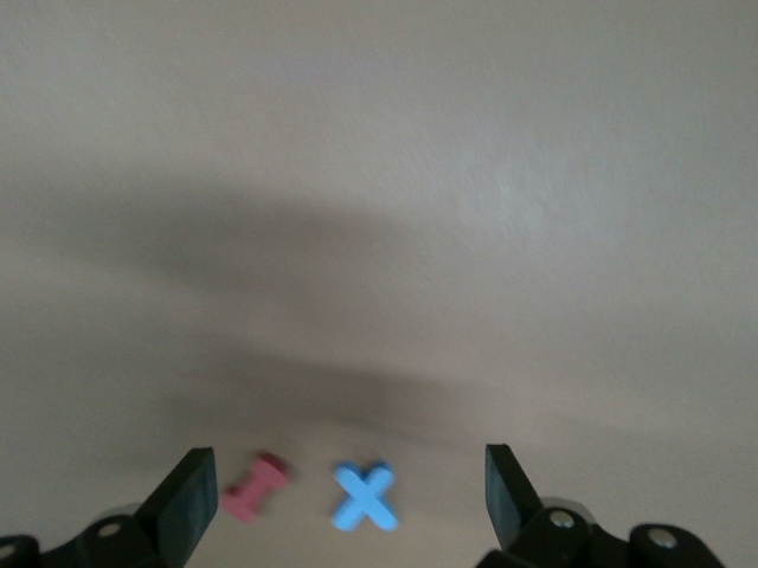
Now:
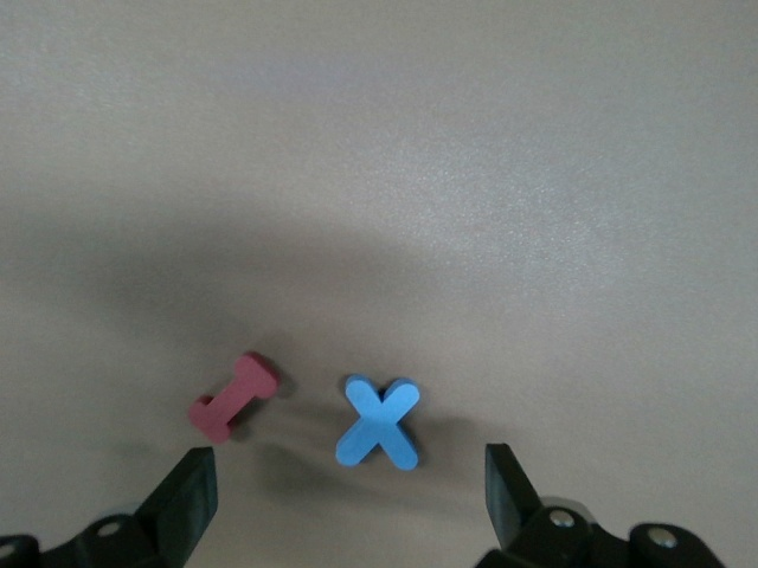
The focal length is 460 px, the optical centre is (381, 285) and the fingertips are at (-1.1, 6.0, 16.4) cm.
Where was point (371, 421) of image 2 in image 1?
[358, 498]
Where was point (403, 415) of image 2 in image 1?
[382, 493]
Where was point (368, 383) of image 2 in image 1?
[354, 471]
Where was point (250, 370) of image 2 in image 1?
[264, 471]
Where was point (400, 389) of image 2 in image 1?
[379, 475]
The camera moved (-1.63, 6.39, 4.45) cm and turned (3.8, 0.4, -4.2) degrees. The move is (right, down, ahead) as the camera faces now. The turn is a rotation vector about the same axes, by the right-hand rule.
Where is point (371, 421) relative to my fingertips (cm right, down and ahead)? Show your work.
Match in image 1: (358, 498)
Lens distortion: small
With the camera's turn undone = (358, 498) rotated by (-3.8, -0.4, 4.2) degrees = (337, 534)
Shift in y = 534 - 421 = 113 px
Pixels from centre = 534 - 285 = 249 px
Depth = (focal length * move down - pixels from centre * move ahead) / shift = (460 * 6.39 - 249 * 4.45) / 113 = (2939.4 - 1108.05) / 113 = 1831.35 / 113 = 16.2 cm
Right of the camera = (x - centre x) * depth / focal length = (371 - 381) * 16.2 / 460 = -0.4 cm
Down from the camera = (y - centre y) * depth / focal length = (421 - 285) * 16.2 / 460 = 4.8 cm
Offset = (right, down, depth) - fingertips = (-0.4, 4.8, 16.2) - (-1.1, 6.0, 16.4) = (0.7, -1.2, -0.2) cm
Between the fingers? maybe
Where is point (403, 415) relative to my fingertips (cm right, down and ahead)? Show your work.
Match in image 1: (382, 493)
Lens distortion: small
With the camera's turn undone = (382, 493) rotated by (-3.8, -0.4, 4.2) degrees = (362, 530)
Shift in y = 530 - 415 = 115 px
Pixels from centre = 530 - 285 = 245 px
Depth = (focal length * move down - pixels from centre * move ahead) / shift = (460 * 6.39 - 245 * 4.45) / 115 = (2939.4 - 1090.25) / 115 = 1849.15 / 115 = 16.1 cm
Right of the camera = (x - centre x) * depth / focal length = (403 - 381) * 16.1 / 460 = 0.8 cm
Down from the camera = (y - centre y) * depth / focal length = (415 - 285) * 16.1 / 460 = 4.5 cm
Offset = (right, down, depth) - fingertips = (0.8, 4.5, 16.1) - (-1.1, 6.0, 16.4) = (1.9, -1.5, -0.3) cm
Between the fingers? maybe
